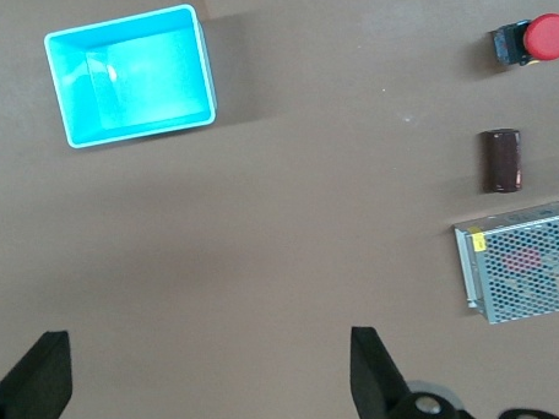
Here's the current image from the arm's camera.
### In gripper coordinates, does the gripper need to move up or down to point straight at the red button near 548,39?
Up

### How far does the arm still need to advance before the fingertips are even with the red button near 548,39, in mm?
249 mm

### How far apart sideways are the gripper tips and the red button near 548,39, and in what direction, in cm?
Right: 26.9 cm

